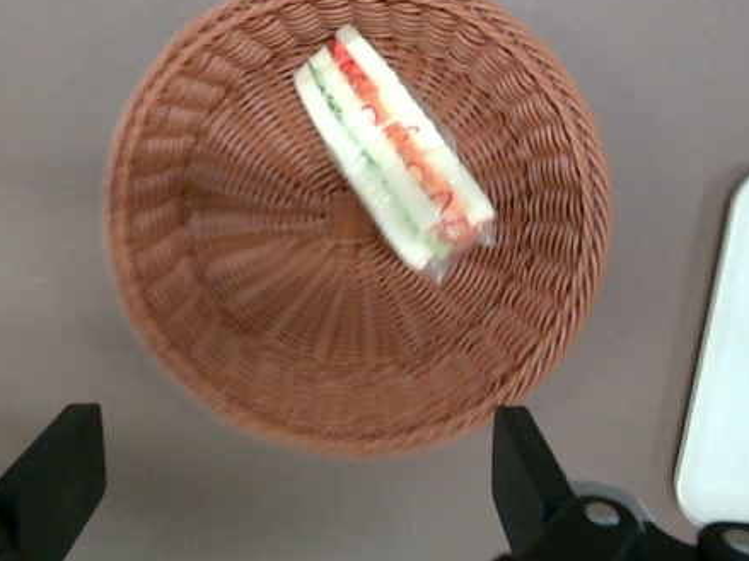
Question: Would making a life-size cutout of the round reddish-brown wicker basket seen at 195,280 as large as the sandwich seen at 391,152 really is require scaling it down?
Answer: Yes.

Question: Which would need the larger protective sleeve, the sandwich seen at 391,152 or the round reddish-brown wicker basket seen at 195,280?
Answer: The round reddish-brown wicker basket.

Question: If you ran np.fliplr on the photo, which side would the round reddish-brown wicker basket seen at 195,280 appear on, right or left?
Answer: Right.

